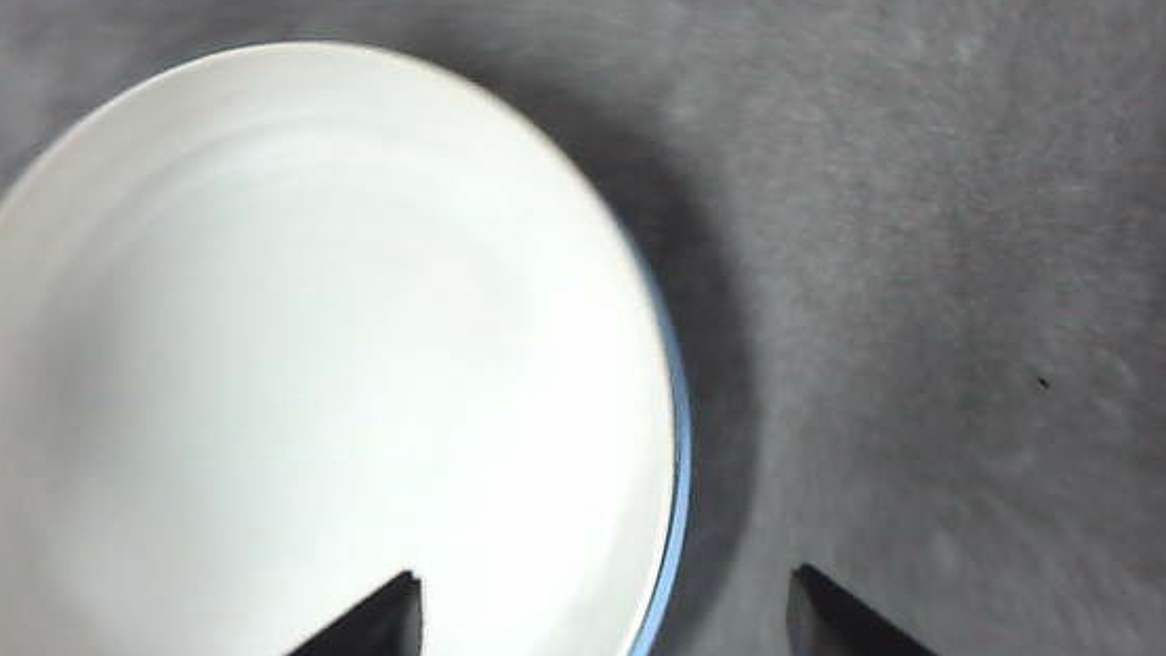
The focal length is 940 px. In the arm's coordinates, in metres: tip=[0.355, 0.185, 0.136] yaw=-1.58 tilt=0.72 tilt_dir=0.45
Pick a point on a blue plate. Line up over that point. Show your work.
Blue plate: pixel (671, 484)
Where the gripper would land: (766, 616)
Error right in the picture ≈ -0.013 m
Error up in the picture ≈ 0.026 m
Picture right, in the arm's axes = (cos(yaw), sin(yaw)) = (cos(-1.58), sin(-1.58)) = (-0.009, -1.000)
Picture up, in the arm's axes = (-sin(yaw), cos(yaw)) = (1.000, -0.009)
Move = error right * picture right + error up * picture up = -0.013 * (-0.009, -1.000) + 0.026 * (1.000, -0.009) = (0.026, 0.013) m
Goal = tip + move = (0.355, 0.185) + (0.026, 0.013) = (0.381, 0.198) m
Distance to move = sqrt(0.026^2 + 0.013^2) = 0.029 m
Lined up to begin with (within 0.02 m)? 0.029 >= 0.02, so no
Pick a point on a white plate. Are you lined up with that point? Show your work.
White plate: pixel (290, 440)
Where the gripper would land: (766, 616)
Error right in the picture ≈ -0.122 m
Error up in the picture ≈ 0.045 m
Picture right, in the arm's axes = (cos(yaw), sin(yaw)) = (cos(-1.58), sin(-1.58)) = (-0.009, -1.000)
Picture up, in the arm's axes = (-sin(yaw), cos(yaw)) = (1.000, -0.009)
Move = error right * picture right + error up * picture up = -0.122 * (-0.009, -1.000) + 0.045 * (1.000, -0.009) = (0.046, 0.122) m
Goal = tip + move = (0.355, 0.185) + (0.046, 0.122) = (0.401, 0.307) m
Distance to move = sqrt(0.046^2 + 0.122^2) = 0.130 m
Lined up (within 0.02 m)? 0.130 >= 0.02, so no
